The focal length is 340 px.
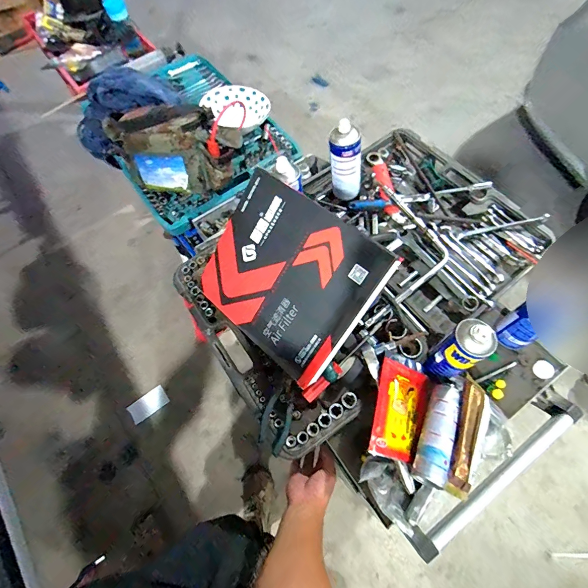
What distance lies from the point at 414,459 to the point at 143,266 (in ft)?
4.913

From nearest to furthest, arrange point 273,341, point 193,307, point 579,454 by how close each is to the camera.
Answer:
point 273,341 → point 193,307 → point 579,454

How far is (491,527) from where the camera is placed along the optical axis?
1320mm

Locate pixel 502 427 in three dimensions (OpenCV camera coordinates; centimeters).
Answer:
(37.1, 23.6, 59.9)

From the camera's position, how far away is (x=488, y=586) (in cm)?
121.6

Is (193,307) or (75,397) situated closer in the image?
(193,307)

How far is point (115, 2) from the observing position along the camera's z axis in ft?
4.020

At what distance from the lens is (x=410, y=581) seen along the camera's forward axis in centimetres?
116.8

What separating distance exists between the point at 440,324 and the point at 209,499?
1121mm

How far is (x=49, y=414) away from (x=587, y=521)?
7.276 ft

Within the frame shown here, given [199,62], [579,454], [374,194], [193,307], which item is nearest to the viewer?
[193,307]

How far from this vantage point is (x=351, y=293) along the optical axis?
514 mm

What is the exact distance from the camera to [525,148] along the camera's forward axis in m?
2.048

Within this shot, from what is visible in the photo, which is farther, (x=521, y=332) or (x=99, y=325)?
(x=99, y=325)

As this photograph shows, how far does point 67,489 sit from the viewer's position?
1.334 m

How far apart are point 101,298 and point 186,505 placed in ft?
3.379

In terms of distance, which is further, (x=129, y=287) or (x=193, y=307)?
(x=129, y=287)

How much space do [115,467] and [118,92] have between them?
4.512 feet

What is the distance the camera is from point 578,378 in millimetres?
1414

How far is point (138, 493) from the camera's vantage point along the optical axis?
131.7cm

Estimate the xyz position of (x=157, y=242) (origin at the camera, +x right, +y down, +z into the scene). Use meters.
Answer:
(-0.666, -0.249, 1.643)

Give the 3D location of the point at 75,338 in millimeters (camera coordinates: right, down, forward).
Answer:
(-1050, 212, 1619)

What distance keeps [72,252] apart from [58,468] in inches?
41.91
